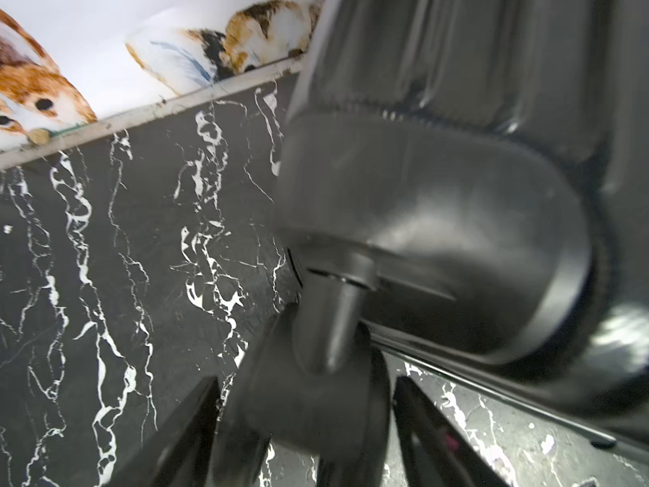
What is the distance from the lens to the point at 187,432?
0.070m

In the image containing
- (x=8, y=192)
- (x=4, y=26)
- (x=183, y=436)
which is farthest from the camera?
(x=8, y=192)

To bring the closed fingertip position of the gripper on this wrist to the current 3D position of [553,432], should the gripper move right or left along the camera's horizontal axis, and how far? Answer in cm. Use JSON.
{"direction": "right", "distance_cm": 20.6}

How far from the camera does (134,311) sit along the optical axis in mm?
256

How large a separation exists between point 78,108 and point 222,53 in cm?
18.0

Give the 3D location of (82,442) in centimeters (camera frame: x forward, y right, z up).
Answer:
(23.4, -21.6, -16.6)

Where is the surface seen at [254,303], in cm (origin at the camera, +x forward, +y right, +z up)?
(26.1, -6.9, -5.4)

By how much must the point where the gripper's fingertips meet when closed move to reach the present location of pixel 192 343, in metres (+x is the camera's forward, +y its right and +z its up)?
(0.157, -0.120, -0.040)

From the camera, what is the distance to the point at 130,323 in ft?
0.833

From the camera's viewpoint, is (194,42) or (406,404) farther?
(194,42)

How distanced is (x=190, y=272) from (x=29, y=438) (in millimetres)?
193

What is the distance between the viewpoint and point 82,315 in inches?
9.97

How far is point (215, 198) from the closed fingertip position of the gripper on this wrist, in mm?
233

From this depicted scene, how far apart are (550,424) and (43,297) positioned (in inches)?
19.16

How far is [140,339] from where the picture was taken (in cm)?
25.1

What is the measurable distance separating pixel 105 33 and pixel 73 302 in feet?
0.823

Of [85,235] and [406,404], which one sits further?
[85,235]

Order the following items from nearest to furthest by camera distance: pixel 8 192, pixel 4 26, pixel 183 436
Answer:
pixel 183 436 < pixel 4 26 < pixel 8 192

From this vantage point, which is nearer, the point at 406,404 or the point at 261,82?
the point at 406,404

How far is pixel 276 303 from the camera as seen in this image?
262mm

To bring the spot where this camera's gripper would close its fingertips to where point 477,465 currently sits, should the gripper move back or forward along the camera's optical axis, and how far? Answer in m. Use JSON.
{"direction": "back", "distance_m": 0.034}

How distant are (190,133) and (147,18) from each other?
105 mm

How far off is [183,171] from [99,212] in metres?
0.095

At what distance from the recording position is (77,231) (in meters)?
0.268

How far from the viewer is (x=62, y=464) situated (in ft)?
0.754

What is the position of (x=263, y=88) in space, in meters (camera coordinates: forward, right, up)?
(0.305, -0.070, 0.166)

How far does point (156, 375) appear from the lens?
24.6cm
